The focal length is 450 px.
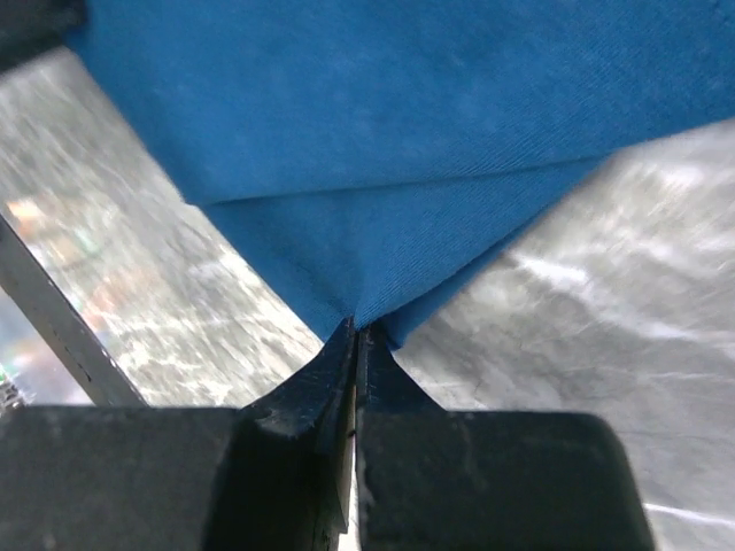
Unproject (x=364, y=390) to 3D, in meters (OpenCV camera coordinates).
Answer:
(-0.002, 0.023, 0.087)

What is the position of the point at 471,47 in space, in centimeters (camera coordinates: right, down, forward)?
(2.2, -5.2, 10.2)

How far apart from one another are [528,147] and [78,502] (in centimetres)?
10.2

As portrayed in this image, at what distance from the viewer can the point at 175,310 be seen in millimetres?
256

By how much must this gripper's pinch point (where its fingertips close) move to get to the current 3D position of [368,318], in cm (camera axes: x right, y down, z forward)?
(0.3, -0.5, -1.0)

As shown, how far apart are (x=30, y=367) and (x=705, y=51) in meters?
0.69

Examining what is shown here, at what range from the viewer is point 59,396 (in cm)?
53.0

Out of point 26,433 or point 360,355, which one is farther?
point 360,355

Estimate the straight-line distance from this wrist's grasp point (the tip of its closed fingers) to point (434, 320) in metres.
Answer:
0.02

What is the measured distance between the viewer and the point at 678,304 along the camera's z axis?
0.10 m

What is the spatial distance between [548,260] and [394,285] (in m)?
0.04

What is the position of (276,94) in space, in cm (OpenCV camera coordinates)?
(-3.1, -5.6, 14.0)

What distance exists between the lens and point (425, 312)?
139mm

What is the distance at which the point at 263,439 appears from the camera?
0.133 feet

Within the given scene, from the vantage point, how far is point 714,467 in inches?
4.47

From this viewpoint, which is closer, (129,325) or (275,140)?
(275,140)

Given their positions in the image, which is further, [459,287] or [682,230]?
[459,287]

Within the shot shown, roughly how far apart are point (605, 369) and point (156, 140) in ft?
0.59

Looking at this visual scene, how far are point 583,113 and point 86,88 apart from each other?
0.22m

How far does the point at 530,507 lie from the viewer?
0.096ft

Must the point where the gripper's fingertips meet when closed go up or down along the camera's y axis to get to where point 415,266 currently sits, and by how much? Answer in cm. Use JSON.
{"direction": "up", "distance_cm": 2.0}

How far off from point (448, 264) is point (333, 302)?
0.172 ft

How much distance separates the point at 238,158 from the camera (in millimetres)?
161

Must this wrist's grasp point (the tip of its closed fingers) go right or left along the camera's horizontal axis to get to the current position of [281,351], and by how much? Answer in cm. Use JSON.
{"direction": "left", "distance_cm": 3.8}

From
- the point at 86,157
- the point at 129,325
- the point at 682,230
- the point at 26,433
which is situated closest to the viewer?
the point at 26,433

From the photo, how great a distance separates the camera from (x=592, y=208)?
10.3cm

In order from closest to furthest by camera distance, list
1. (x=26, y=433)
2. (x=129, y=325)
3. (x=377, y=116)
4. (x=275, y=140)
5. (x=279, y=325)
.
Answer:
(x=26, y=433) → (x=377, y=116) → (x=275, y=140) → (x=279, y=325) → (x=129, y=325)
